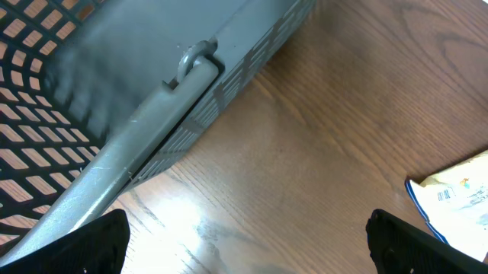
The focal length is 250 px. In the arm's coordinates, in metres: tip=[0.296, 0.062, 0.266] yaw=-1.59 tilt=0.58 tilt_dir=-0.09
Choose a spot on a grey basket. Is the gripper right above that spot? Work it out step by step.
Grey basket: at (153, 114)
Going straight down, the gripper lands at: (236, 183)
Offset right in the image ~ -0.050 m
Offset up in the image ~ 0.052 m
Image right, in the arm's axes = (cos(yaw), sin(yaw)) = (cos(-1.59), sin(-1.59)) = (-0.019, -1.000)
Image up, in the arm's axes = (-sin(yaw), cos(yaw)) = (1.000, -0.019)
Move = offset right * image right + offset up * image up = -0.050 * (-0.019, -1.000) + 0.052 * (1.000, -0.019) = (0.053, 0.049) m
Target = tip + move = (0.296, 0.062) + (0.053, 0.049) = (0.349, 0.111) m
Length of the move = sqrt(0.053**2 + 0.049**2) = 0.072 m
Lined up (within 0.02 m)? 0.072 >= 0.02, so no
